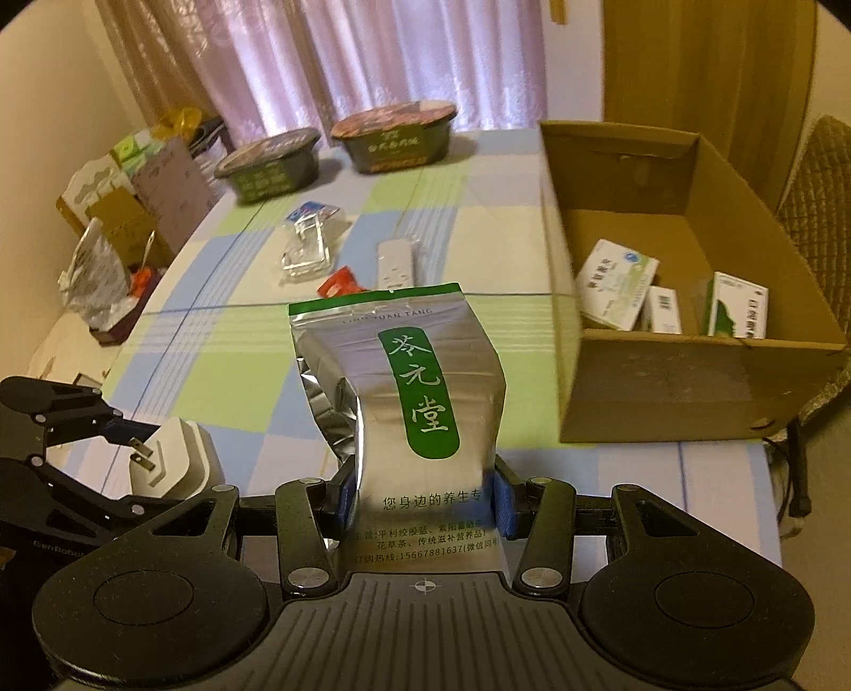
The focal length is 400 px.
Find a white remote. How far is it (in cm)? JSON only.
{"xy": [394, 253], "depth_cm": 44.6}
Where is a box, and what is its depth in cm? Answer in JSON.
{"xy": [651, 190], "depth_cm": 41.3}
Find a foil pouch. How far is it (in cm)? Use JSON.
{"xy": [403, 380], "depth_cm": 12.1}
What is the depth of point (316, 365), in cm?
13.3
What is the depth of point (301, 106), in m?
1.30
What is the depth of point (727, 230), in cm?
31.8
